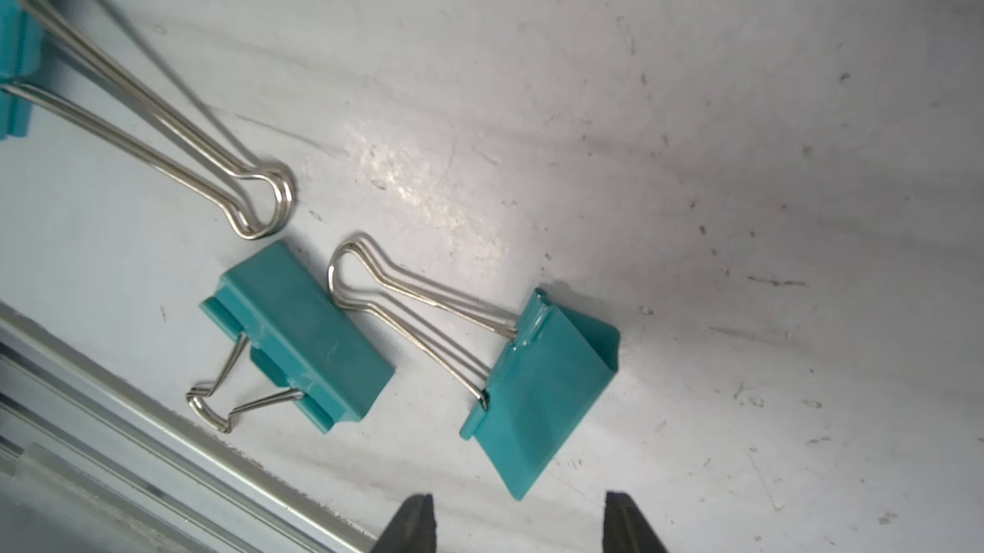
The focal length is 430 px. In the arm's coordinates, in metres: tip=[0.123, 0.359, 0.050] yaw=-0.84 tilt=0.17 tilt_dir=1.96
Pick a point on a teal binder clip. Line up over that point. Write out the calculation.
Teal binder clip: at (557, 365)
Going straight down, the gripper lands at: (535, 447)
Gap right in the image: about 0.005 m
Gap up in the image: about 0.022 m
Image right, in the arm's axes = (cos(yaw), sin(yaw)) = (cos(-0.84), sin(-0.84)) = (0.667, -0.745)
Image up, in the arm's axes = (-sin(yaw), cos(yaw)) = (0.745, 0.667)
Move = gap right * image right + gap up * image up = 0.005 * (0.667, -0.745) + 0.022 * (0.745, 0.667) = (0.020, 0.011) m
New position = tip + move = (0.123, 0.359) + (0.020, 0.011) = (0.143, 0.370) m
Length of the move = sqrt(0.020^2 + 0.011^2) = 0.023 m
Already lined up (within 0.02 m)? 0.023 >= 0.02, so no
